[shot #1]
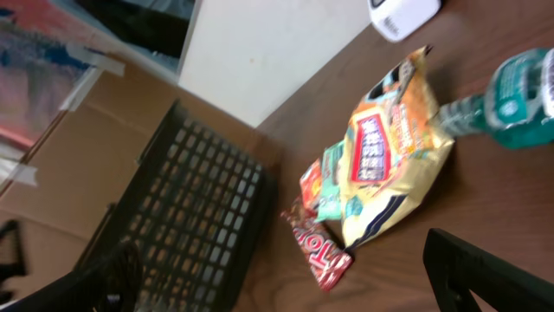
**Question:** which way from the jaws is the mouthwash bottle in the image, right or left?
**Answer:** Right

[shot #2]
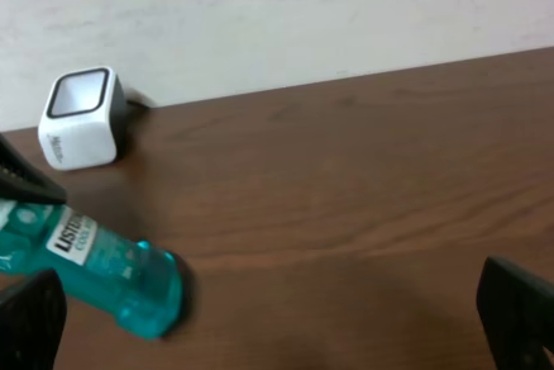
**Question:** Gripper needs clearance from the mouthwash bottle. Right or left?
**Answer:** Right

